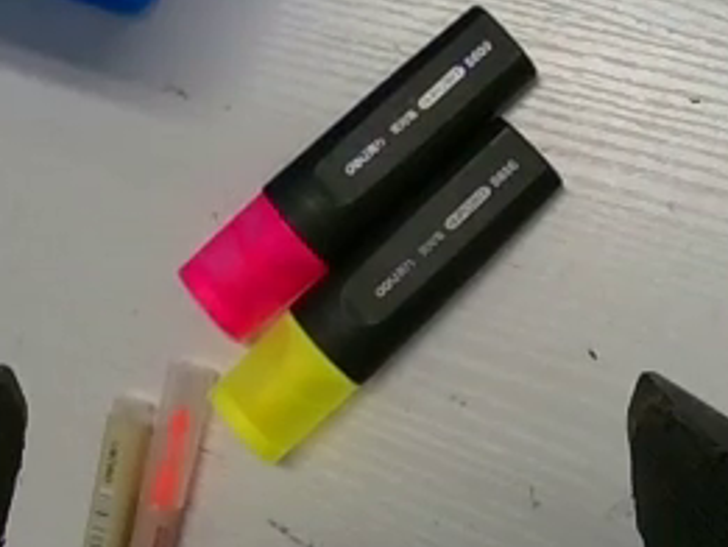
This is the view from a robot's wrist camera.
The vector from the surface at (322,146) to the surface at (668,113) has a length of 86 millimeters.
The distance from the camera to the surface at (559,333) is 275 millimeters.
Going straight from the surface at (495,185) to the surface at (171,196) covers 92 millimeters.
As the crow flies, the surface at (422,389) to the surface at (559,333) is 38 millimeters.
